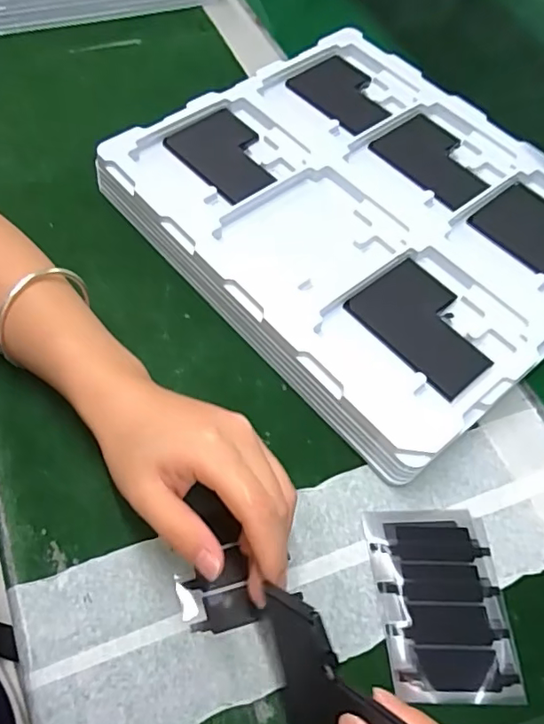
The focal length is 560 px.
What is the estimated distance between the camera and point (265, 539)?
249 mm

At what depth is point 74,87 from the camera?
1.666ft

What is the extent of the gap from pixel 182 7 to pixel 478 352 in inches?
19.07

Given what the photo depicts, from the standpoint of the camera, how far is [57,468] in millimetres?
314

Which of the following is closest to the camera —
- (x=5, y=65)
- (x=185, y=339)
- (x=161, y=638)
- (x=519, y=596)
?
(x=161, y=638)

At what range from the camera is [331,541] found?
326 millimetres

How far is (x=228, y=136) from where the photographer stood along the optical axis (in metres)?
0.450

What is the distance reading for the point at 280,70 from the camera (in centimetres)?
48.3

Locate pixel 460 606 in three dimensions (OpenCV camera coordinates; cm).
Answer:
(9.9, 13.3, 31.8)

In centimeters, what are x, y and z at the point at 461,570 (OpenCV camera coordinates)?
(10.3, 11.7, 32.9)

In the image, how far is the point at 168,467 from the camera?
0.257m

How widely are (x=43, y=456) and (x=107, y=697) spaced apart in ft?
0.430

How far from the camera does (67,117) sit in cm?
49.2

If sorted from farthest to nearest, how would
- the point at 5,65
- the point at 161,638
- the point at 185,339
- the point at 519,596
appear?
the point at 5,65 → the point at 185,339 → the point at 519,596 → the point at 161,638

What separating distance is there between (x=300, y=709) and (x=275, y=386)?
182 mm

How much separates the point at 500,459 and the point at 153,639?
0.769ft

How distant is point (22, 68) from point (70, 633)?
508mm

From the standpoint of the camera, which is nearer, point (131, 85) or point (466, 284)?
point (466, 284)

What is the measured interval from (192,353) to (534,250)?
25.7 cm

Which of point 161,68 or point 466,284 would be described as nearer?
point 466,284

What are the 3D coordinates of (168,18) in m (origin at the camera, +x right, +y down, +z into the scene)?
(-0.113, -0.366, 0.583)

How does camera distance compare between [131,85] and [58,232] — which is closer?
[58,232]

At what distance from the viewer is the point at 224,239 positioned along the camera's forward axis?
39.1cm
